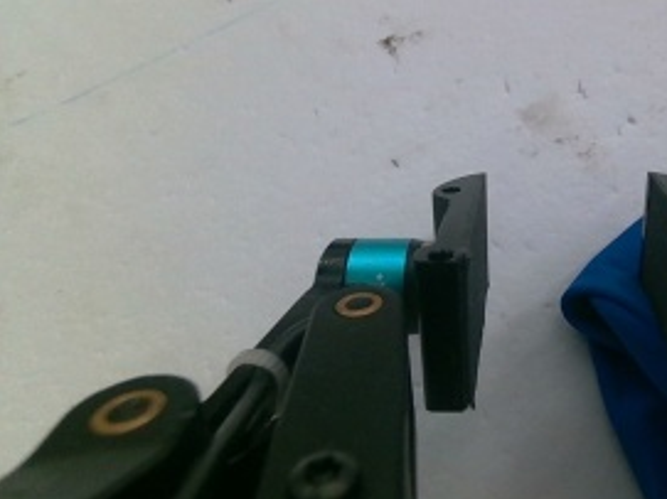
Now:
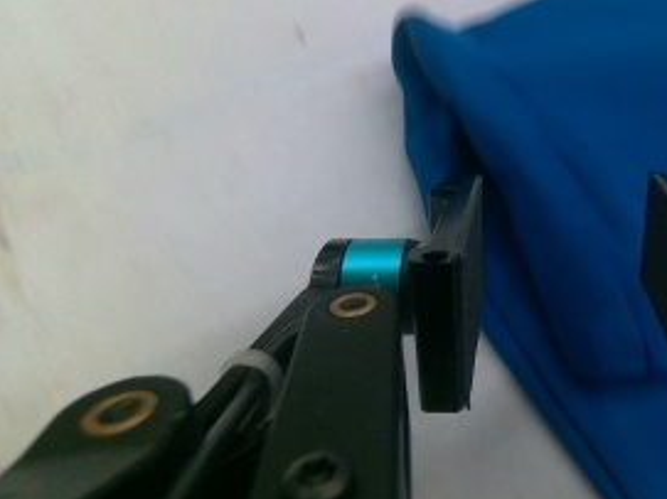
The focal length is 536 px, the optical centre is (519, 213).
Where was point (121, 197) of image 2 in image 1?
[61, 148]
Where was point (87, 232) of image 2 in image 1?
[30, 180]
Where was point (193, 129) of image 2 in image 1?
[127, 83]
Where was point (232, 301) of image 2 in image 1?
[155, 224]
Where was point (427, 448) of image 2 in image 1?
hidden
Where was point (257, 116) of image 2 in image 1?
[185, 66]
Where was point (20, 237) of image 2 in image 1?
out of view
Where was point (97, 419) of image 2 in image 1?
on the gripper
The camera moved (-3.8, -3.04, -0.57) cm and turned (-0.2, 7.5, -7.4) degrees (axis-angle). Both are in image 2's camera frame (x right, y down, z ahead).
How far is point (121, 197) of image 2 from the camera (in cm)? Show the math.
In image 1: (61, 148)
Lens distortion: small
Without the rotation = (61, 148) rotated by (0.2, -7.5, 7.4) degrees = (-62, 66)
Disparity in x = -62 - 121 = -183 px
Pixels from centre = -62 - 519 = -581 px
Depth = (focal length * move right - pixels from centre * move ahead) / disparity = (536 * (-3.8) - (-581) * (-0.57)) / (-183) = (-2036.8 - 331.17) / (-183) = -2367.97 / (-183) = 12.9 cm
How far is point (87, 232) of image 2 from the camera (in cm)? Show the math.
In image 1: (30, 180)
Lens distortion: small
Without the rotation = (30, 180) rotated by (0.2, -7.5, 7.4) degrees = (-107, 96)
Disparity in x = -107 - 87 = -194 px
Pixels from centre = -107 - 519 = -626 px
Depth = (focal length * move right - pixels from centre * move ahead) / disparity = (536 * (-3.8) - (-626) * (-0.57)) / (-194) = (-2036.8 - 356.82) / (-194) = -2393.62 / (-194) = 12.3 cm
